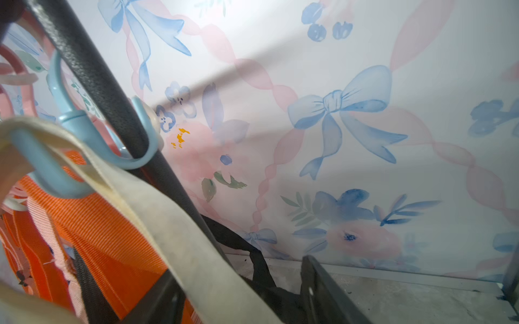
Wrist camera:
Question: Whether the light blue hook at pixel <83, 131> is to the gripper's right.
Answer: No.

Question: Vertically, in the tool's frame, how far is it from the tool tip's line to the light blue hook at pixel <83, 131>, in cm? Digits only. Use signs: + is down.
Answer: -6.1

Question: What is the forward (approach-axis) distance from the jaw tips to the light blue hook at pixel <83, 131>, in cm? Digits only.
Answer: 2.2

